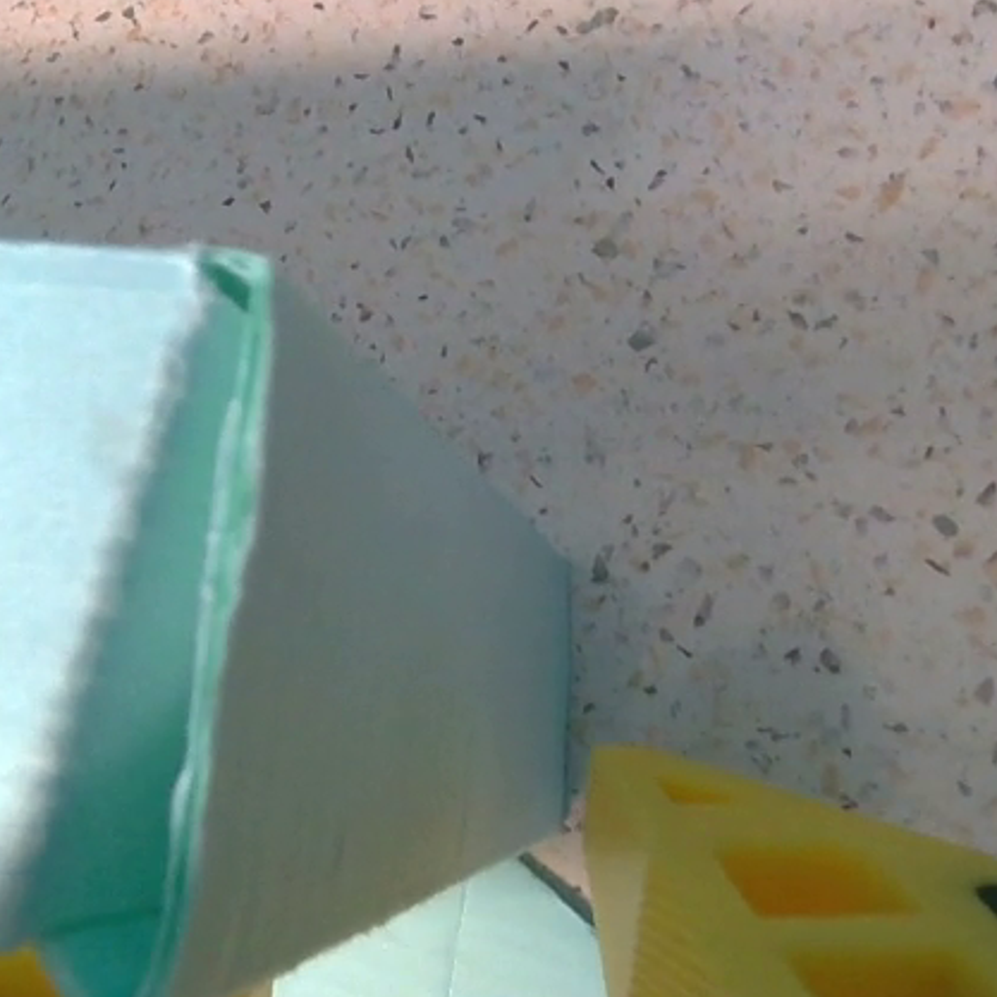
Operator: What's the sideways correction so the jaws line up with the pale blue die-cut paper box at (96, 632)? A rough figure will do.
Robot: My estimate is 2 cm left.
